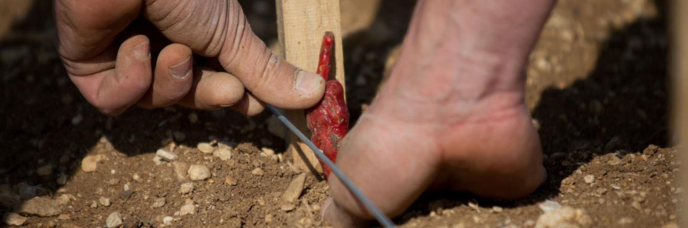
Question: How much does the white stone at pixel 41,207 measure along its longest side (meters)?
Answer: I'd put the white stone at pixel 41,207 at 0.027 meters.

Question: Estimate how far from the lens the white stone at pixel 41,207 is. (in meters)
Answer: 0.652 meters.

